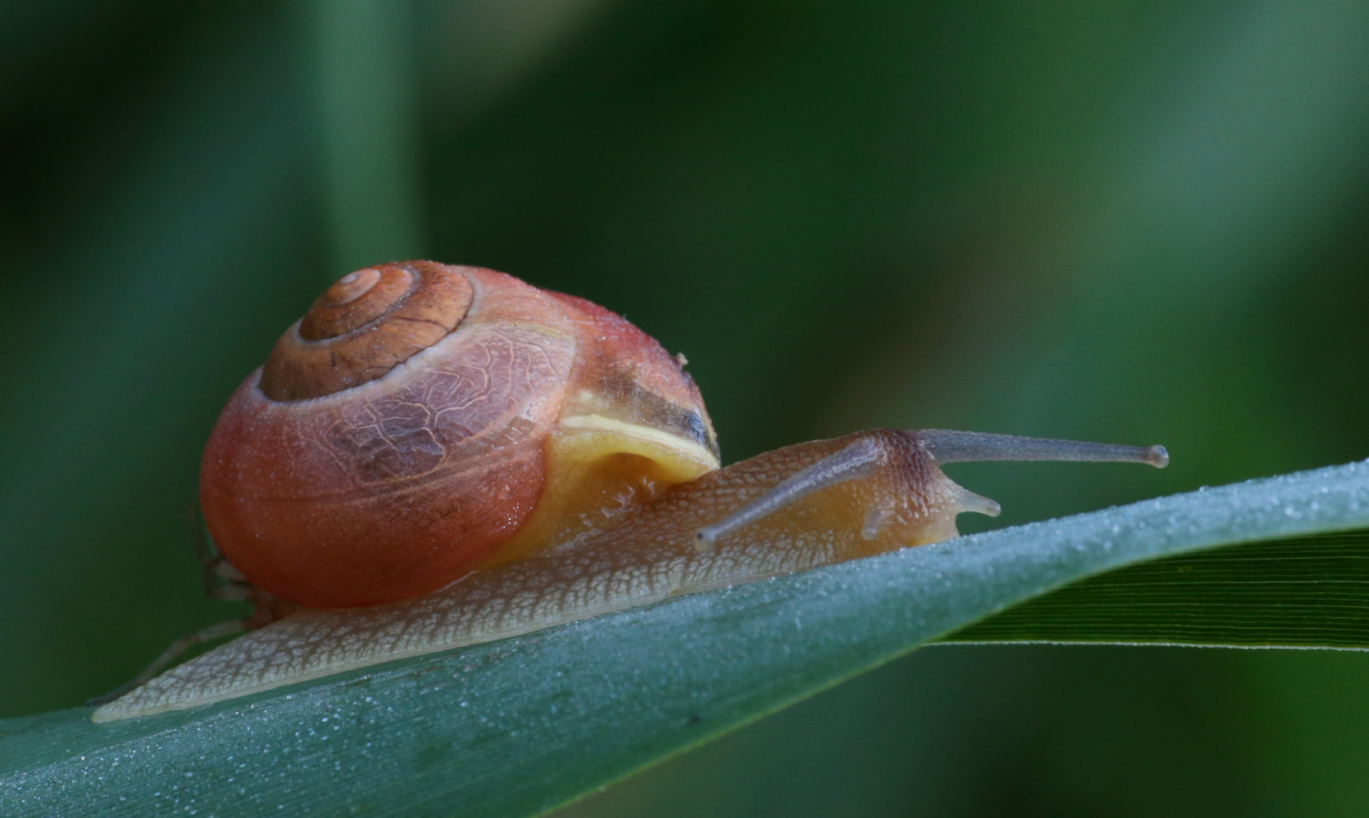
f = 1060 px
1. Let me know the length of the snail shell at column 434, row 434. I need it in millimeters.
19 millimeters.
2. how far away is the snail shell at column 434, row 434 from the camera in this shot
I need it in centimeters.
The depth is 3.9 centimeters.
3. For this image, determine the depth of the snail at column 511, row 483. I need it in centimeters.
Somewhere near 4.0 centimeters.
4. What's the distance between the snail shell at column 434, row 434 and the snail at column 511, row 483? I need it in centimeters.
About 0.4 centimeters.
